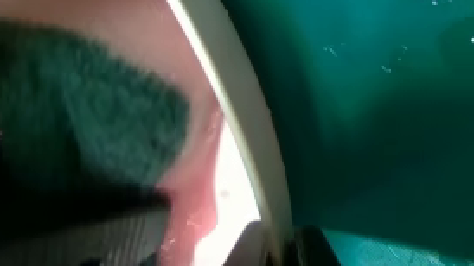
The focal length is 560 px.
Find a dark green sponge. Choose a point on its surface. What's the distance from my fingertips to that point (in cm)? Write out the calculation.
Where the fingertips would meet: pixel (279, 255), depth ≈ 9.5 cm
Dark green sponge: pixel (87, 114), depth ≈ 9.5 cm
Ahead = object depth - fingertip depth = 9.5 - 9.5 = 0.0 cm
Right of the fingertips ≈ -3.2 cm
Down from the fingertips ≈ -2.4 cm
Total distance = √(ahead² + right² + down²) = √(0.0² + (-3.2)² + (-2.4)²) = 4.0 cm
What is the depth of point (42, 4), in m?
0.100
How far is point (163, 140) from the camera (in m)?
0.101
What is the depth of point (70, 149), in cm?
9.3
